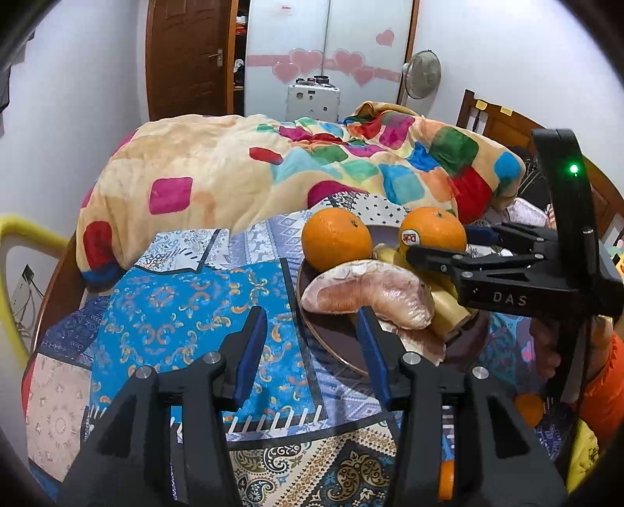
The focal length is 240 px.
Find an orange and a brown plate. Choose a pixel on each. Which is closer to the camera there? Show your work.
Orange: at (334, 236), depth ~ 20.1 cm
Brown plate: at (334, 331), depth ~ 18.0 cm
Compare the depths: 18.0 < 20.1
Closer to the camera: brown plate
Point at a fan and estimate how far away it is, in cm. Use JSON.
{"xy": [423, 69], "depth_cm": 120.1}
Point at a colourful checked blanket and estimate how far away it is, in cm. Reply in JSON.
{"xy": [191, 171], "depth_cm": 43.1}
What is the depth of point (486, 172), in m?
0.499
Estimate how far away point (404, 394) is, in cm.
6.3
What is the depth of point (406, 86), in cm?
130.4
